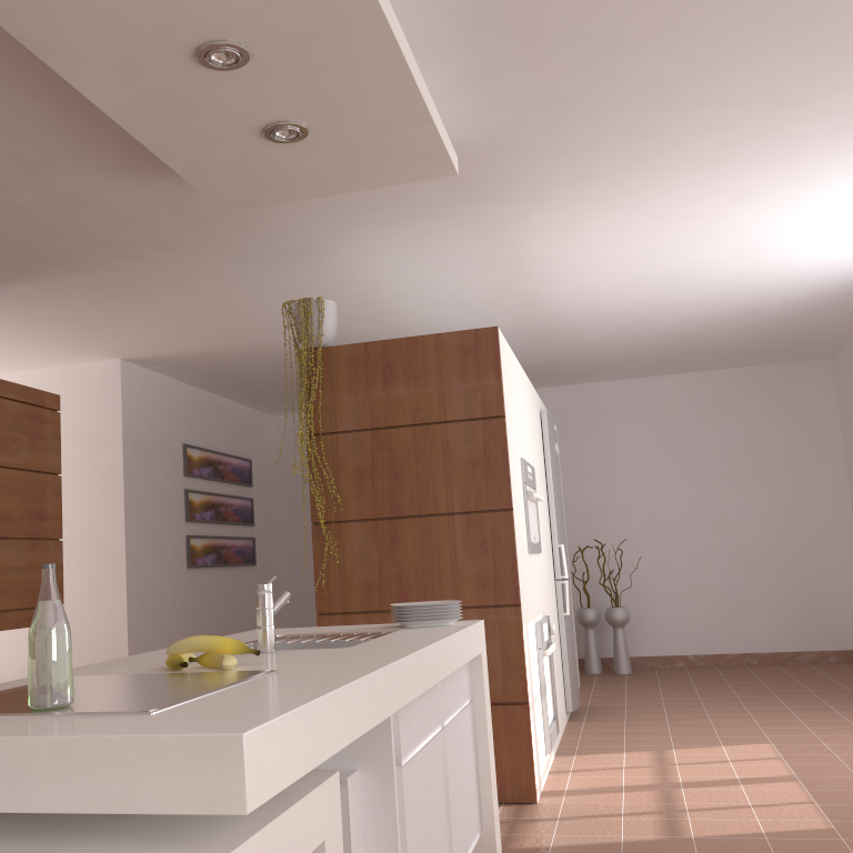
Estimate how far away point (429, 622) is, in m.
3.17
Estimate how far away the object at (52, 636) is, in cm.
160.5
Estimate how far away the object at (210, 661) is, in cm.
213.2
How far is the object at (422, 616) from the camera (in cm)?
317.8
